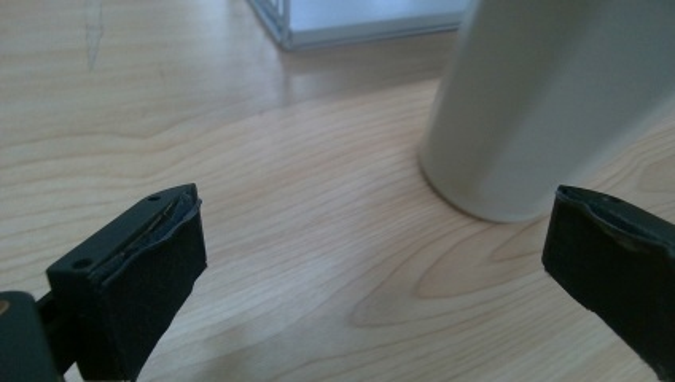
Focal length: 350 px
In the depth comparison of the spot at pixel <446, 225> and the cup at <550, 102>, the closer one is the cup at <550, 102>.
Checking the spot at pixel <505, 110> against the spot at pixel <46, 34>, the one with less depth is the spot at pixel <505, 110>.
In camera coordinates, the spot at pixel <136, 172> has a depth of 159 mm.
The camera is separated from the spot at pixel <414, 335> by 130 mm.
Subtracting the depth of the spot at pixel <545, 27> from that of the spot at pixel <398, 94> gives 113 mm.
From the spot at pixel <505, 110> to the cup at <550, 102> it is 14 mm.
